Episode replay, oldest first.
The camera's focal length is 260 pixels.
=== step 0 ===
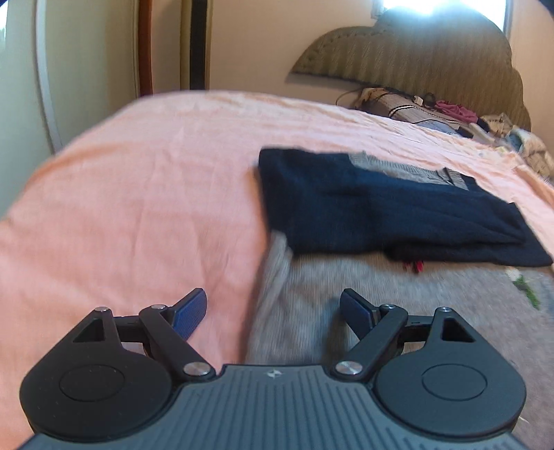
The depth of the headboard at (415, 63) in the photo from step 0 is 102.7 cm.
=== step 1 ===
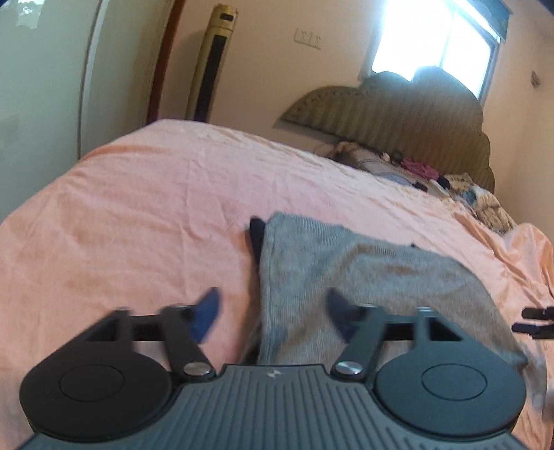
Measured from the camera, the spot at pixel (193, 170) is 41.7 cm away.
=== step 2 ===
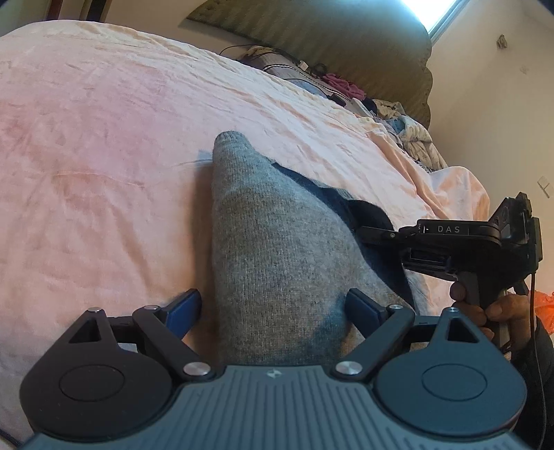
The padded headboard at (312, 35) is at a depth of 112.2 cm.
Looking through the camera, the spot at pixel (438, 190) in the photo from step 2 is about 68.7 cm away.
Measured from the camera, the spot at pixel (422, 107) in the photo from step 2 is 171.6 cm away.
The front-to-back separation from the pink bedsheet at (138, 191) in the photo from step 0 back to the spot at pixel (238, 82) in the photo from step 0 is 91.3 cm.
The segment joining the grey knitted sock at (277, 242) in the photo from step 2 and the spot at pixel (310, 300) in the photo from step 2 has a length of 3.7 cm.
